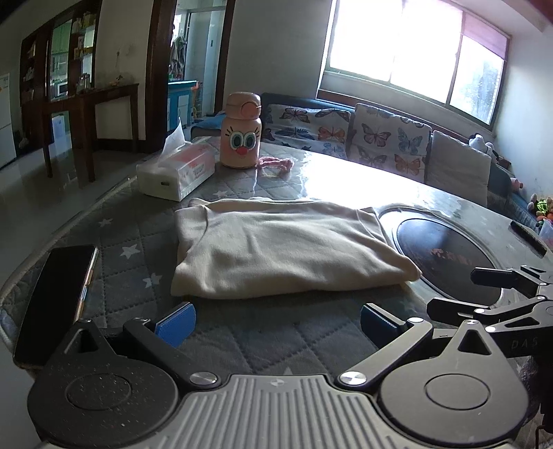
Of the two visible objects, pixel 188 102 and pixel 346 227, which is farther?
pixel 188 102

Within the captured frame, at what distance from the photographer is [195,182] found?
41.3 cm

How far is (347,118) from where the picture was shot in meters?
1.688

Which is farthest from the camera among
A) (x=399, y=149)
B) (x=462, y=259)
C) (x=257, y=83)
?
(x=257, y=83)

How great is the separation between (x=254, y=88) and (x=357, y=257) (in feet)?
6.771

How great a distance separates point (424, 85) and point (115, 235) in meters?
3.073

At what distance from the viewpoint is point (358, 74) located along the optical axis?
2.216m

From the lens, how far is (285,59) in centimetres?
168.5

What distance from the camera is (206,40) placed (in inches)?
118.19

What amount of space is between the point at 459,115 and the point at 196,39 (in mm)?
3884

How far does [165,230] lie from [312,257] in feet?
0.655

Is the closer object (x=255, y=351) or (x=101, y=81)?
(x=255, y=351)

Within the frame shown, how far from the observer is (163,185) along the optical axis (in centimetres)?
36.8

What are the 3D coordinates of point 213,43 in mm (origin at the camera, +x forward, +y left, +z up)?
(3131, 1063, 3230)

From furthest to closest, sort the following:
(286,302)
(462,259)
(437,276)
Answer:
(462,259), (437,276), (286,302)

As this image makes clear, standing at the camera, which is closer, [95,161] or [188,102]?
[95,161]

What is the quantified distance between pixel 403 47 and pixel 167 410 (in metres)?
3.157

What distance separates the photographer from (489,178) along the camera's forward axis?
5.231 feet

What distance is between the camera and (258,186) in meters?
0.462

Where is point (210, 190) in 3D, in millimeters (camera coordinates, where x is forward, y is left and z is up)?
(427, 117, 90)

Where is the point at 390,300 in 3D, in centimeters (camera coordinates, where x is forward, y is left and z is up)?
(27.7, -13.1, -6.8)

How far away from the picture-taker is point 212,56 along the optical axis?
3.258m

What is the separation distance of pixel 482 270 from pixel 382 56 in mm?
2863
